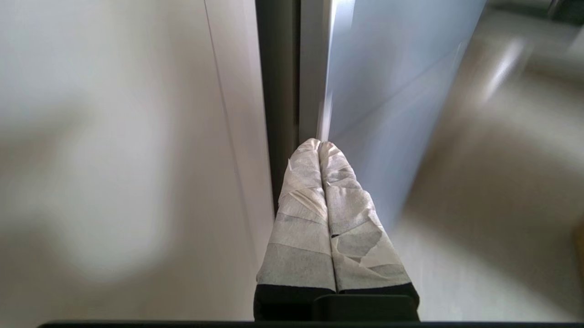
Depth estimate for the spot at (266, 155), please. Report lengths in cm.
50.3 centimetres
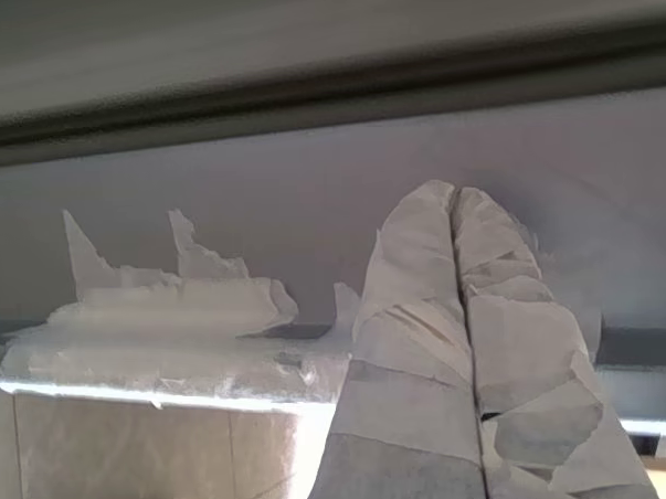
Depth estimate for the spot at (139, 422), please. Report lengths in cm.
160.6 centimetres
